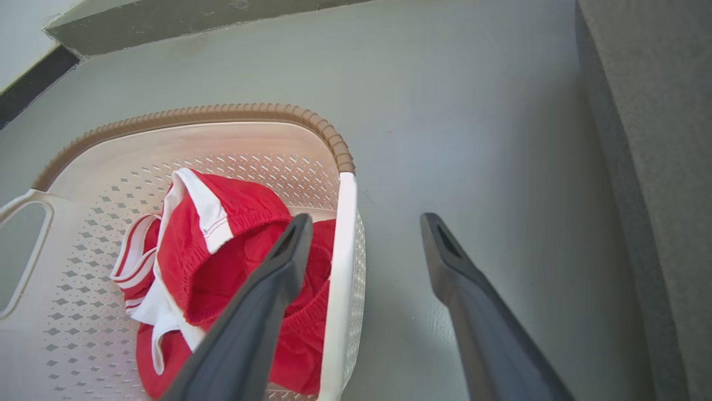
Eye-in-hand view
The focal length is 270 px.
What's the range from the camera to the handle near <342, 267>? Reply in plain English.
Relative to the camera, the handle near <342, 267> sits at a depth of 127mm.
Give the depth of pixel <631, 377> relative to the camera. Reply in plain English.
The distance from the camera to pixel <631, 377> comes out to 191mm.
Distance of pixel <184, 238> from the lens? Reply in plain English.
Looking through the camera, pixel <184, 238> is about 200mm away.
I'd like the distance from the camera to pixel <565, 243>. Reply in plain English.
Seen from the camera, pixel <565, 243> lies at a depth of 238mm.
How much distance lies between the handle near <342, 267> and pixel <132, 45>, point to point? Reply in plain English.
The 3D distance between the handle near <342, 267> and pixel <132, 45> comes to 721mm.
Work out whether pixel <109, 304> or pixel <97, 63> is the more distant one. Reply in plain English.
Of pixel <109, 304> and pixel <97, 63>, the more remote from the camera is pixel <97, 63>.
